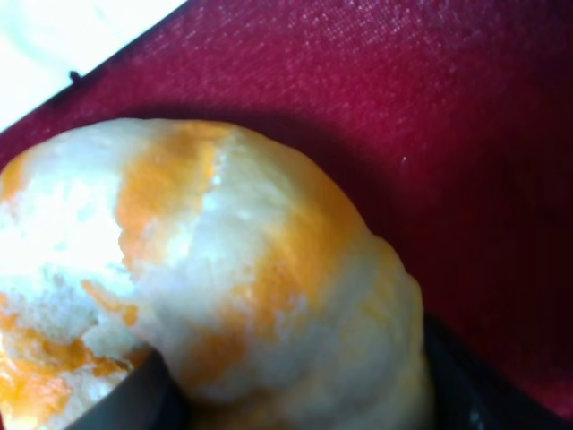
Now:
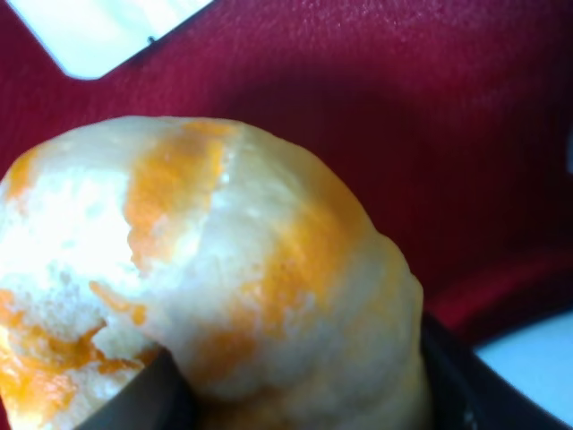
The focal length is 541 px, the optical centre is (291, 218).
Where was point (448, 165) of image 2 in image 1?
[513, 242]
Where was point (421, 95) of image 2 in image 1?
[476, 147]
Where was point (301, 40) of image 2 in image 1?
[301, 71]
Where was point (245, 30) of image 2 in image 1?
[219, 56]
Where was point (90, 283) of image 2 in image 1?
moved
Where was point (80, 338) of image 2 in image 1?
moved
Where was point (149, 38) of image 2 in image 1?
[73, 74]
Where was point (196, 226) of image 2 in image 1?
moved
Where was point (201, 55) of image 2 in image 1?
[155, 94]
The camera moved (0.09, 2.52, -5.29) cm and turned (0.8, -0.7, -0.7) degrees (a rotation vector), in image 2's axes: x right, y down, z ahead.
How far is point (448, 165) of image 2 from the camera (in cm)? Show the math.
Same point in image 1: (513, 242)
Lens distortion: small
Without the rotation = (513, 242) rotated by (-0.8, 0.7, 0.7) degrees = (521, 252)
Shift in y = 252 − 165 = 87 px
Pixels from centre = 252 − 218 = 34 px
Depth = (focal length × move down − pixels from centre × move ahead) ÷ shift = (541 × 2.52 − 34 × (-5.29)) ÷ 87 = (1363.32 − (-179.86)) ÷ 87 = 1543.18 ÷ 87 = 17.7 cm
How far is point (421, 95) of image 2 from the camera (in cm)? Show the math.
Same point in image 1: (476, 147)
Lens distortion: small
Without the rotation = (476, 147) rotated by (-0.8, 0.7, 0.7) degrees = (484, 157)
Shift in x = 484 − 421 = 63 px
Pixels from centre = 484 − 291 = 193 px
Depth = (focal length × move right − pixels from centre × move ahead) ÷ shift = (541 × 0.09 − 193 × (-5.29)) ÷ 63 = (48.69 − (-1020.97)) ÷ 63 = 1069.66 ÷ 63 = 17.0 cm
